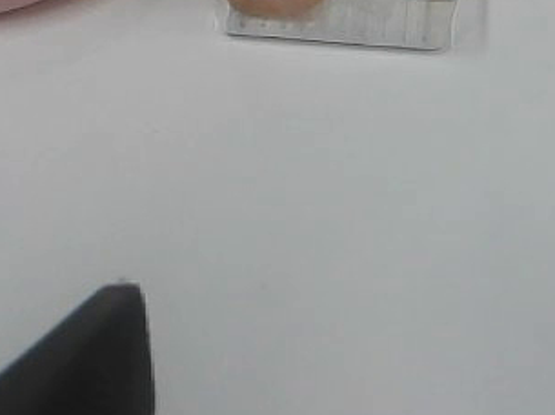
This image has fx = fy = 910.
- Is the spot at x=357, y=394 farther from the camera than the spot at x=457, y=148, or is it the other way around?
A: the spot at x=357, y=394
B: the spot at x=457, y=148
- B: the spot at x=457, y=148
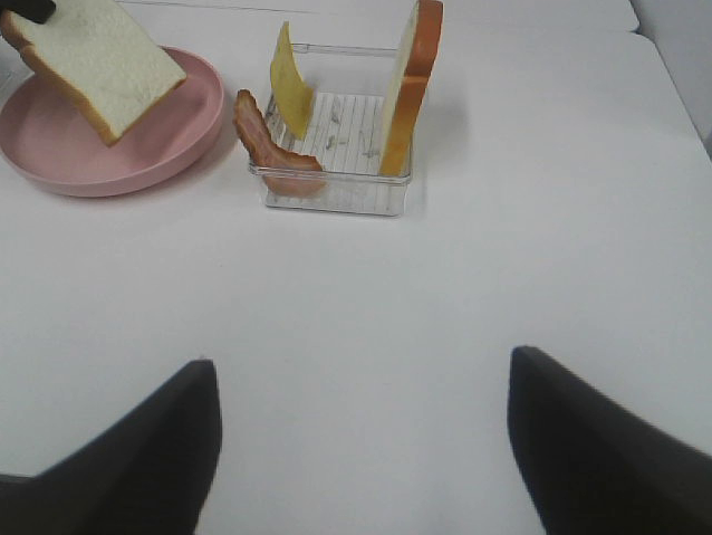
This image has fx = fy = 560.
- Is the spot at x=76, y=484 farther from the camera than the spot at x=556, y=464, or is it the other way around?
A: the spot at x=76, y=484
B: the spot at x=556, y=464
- B: the spot at x=556, y=464
